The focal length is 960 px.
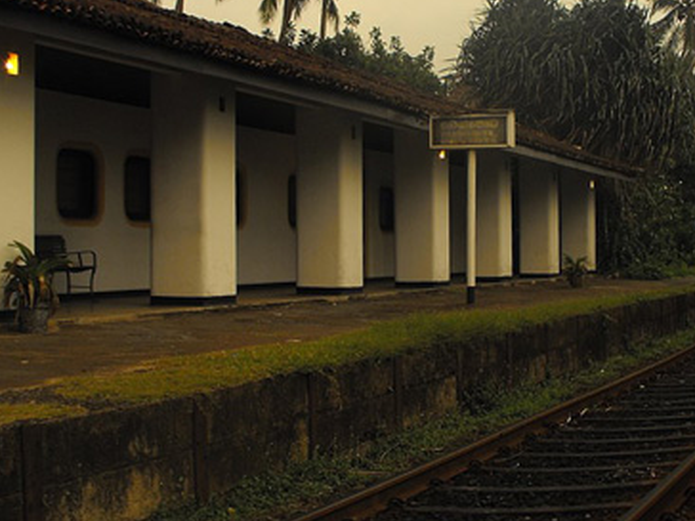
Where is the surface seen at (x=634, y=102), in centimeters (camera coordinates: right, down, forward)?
(898, -494, 2906)

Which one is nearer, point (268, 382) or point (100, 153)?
point (268, 382)

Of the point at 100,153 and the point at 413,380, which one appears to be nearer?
the point at 413,380

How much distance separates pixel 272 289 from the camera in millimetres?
18785

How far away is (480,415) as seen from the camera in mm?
9437

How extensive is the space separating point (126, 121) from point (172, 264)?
3.43 m

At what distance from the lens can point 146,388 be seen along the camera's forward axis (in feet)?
20.4

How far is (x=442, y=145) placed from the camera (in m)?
15.3

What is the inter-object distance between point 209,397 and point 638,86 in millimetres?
25417

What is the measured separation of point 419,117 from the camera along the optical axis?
57.6ft

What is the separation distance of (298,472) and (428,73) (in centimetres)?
3446

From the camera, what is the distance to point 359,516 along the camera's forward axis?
18.8 ft

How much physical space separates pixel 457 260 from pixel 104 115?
1282cm

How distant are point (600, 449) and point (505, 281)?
1558 centimetres

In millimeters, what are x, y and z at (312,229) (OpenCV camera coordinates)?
(-602, -538, 16715)

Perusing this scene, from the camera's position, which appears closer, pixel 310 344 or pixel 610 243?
pixel 310 344

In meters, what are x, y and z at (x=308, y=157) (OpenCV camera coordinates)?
(-0.67, -1.79, 16.61)

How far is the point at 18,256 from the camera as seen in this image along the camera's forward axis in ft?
35.3

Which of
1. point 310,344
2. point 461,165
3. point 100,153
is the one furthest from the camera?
point 461,165

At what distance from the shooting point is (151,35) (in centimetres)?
1147

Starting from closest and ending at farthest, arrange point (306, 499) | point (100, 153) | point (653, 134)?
point (306, 499), point (100, 153), point (653, 134)

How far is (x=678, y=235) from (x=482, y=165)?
563 inches

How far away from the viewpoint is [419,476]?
6.42 m
